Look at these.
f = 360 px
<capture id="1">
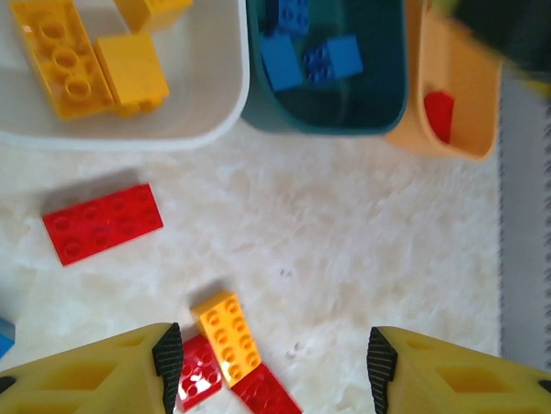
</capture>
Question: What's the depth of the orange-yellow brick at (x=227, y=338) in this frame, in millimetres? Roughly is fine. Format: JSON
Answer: {"result_mm": 263}

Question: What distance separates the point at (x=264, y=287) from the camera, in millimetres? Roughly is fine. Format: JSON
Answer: {"result_mm": 308}

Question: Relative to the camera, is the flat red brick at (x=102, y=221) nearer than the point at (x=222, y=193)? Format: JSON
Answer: {"result": true}

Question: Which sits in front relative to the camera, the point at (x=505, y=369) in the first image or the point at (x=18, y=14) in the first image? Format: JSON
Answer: {"result": "point at (x=505, y=369) in the first image"}

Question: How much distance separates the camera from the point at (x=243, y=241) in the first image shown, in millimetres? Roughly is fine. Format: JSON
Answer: {"result_mm": 296}

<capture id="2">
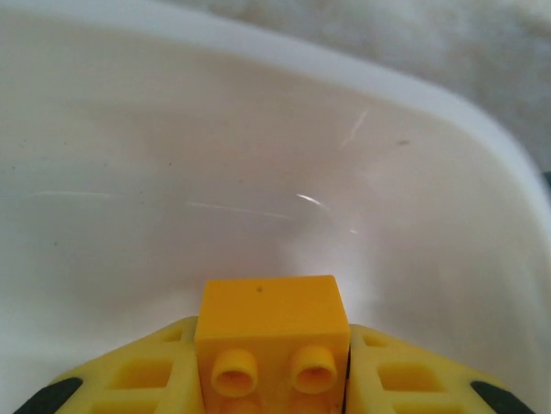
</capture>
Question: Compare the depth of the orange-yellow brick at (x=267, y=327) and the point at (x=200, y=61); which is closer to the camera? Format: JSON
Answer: {"result": "orange-yellow brick at (x=267, y=327)"}

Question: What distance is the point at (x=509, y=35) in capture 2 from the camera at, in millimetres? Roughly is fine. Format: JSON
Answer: {"result_mm": 167}

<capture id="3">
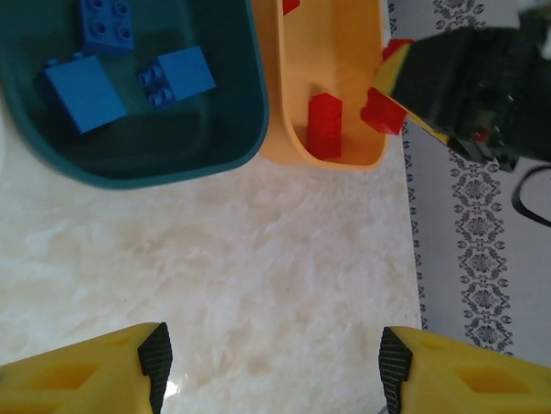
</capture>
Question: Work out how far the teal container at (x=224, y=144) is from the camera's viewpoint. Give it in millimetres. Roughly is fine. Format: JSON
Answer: {"result_mm": 284}

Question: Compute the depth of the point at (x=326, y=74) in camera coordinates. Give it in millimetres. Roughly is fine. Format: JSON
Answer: {"result_mm": 426}

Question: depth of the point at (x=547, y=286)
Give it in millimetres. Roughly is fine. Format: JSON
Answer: {"result_mm": 516}

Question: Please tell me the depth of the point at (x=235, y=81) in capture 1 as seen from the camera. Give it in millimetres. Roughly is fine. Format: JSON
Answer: {"result_mm": 224}

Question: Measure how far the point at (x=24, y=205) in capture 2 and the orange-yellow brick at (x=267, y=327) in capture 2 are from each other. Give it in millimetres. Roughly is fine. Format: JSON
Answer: {"result_mm": 73}

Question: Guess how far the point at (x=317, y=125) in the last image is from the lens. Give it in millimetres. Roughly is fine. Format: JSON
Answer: {"result_mm": 389}

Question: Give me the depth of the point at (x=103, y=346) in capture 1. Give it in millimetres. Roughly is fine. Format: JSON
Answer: {"result_mm": 76}

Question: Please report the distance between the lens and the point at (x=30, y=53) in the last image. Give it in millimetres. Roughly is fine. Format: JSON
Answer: {"result_mm": 219}

